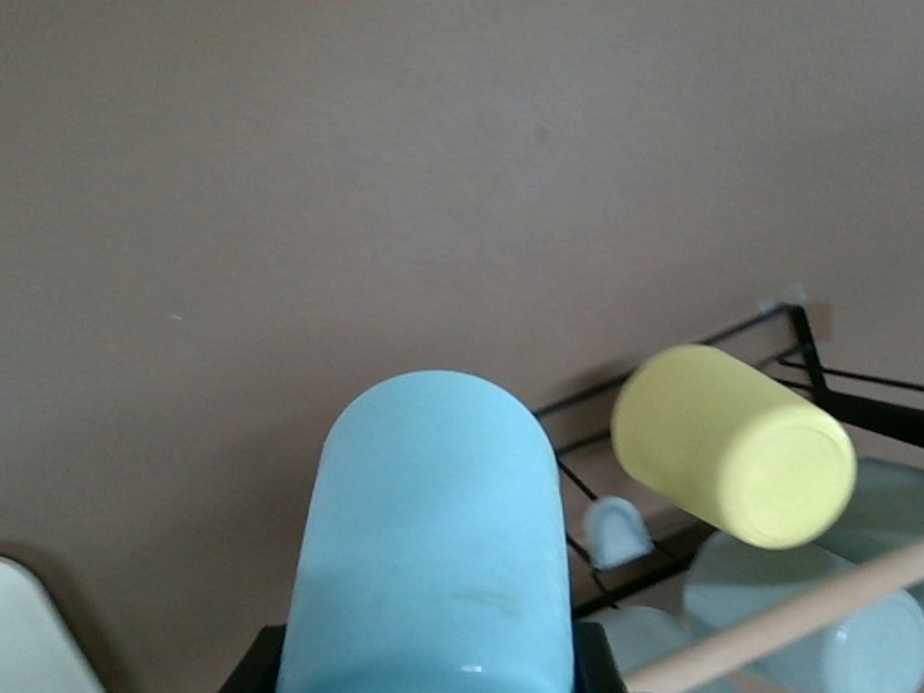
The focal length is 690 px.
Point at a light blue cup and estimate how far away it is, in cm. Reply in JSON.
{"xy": [425, 692], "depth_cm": 11.1}
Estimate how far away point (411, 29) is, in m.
0.351
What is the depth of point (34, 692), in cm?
37.4
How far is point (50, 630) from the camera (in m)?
0.369
